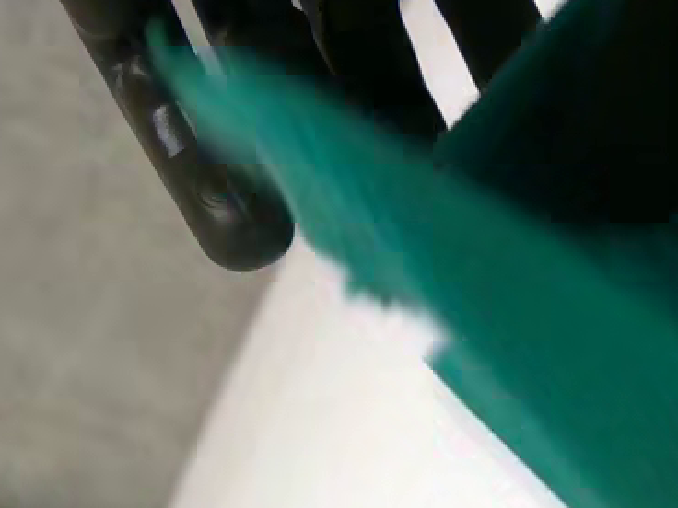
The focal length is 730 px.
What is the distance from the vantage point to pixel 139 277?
63.4cm

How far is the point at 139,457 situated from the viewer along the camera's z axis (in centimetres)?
66.5

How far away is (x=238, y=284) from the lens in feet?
2.154

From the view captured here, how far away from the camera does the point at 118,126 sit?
607 millimetres

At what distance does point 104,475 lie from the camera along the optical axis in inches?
25.99

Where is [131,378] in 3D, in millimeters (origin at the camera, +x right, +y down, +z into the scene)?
(-176, 107, 650)

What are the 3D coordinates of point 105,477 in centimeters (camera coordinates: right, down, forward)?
(-20.1, 19.6, 66.0)

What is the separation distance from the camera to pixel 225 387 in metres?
0.662

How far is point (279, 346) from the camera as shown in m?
0.577

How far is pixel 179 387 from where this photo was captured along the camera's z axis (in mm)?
662

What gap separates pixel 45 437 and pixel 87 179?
22.1cm

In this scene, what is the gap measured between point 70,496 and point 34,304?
6.83 inches

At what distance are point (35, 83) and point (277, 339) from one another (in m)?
0.270

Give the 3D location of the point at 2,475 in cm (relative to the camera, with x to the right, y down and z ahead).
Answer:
(-27.7, 18.5, 63.8)

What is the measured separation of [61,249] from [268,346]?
18.3 centimetres

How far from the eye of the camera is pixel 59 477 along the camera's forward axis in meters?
0.650
